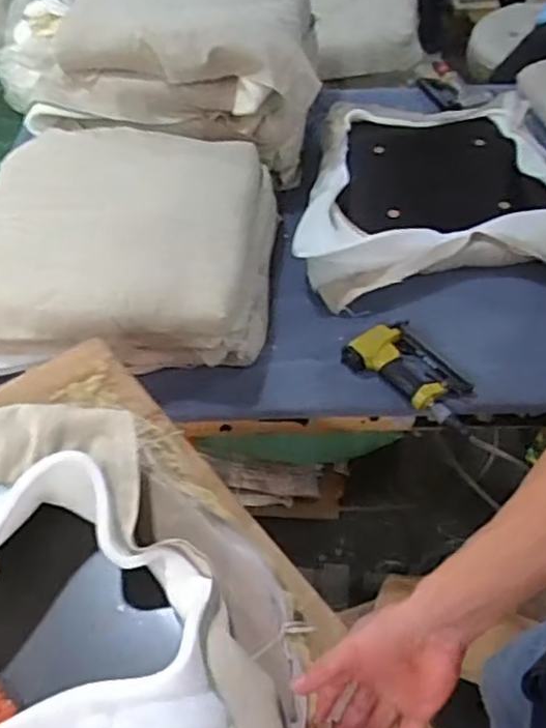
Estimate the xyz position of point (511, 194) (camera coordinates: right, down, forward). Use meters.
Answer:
(0.494, -0.352, 1.463)

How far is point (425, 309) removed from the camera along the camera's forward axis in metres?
1.27

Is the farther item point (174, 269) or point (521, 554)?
point (174, 269)

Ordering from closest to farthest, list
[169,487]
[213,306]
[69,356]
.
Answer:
[169,487], [69,356], [213,306]

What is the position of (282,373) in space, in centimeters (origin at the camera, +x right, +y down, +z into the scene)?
(1.6, 1.6, 123.7)

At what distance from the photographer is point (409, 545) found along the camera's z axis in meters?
1.88

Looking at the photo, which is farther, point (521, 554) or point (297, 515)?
point (297, 515)

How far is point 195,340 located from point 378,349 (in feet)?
1.00

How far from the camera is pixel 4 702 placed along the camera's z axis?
59.3 cm

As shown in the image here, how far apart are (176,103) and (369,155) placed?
0.41 m

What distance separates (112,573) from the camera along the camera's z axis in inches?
25.78

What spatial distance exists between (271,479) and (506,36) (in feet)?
4.58

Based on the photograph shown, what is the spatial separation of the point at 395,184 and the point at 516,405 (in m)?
0.53

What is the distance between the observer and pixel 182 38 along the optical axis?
1283mm

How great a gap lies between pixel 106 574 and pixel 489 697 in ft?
1.63

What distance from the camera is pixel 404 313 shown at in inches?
49.70

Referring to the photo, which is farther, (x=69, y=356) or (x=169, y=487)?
(x=69, y=356)

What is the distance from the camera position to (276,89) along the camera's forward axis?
132.6 cm

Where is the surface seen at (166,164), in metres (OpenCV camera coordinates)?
(-0.183, -0.343, 1.236)

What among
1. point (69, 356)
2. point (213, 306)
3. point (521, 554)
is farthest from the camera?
point (213, 306)

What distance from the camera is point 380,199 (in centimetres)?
142.2

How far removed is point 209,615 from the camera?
59.2cm

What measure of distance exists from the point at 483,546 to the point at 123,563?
303 mm
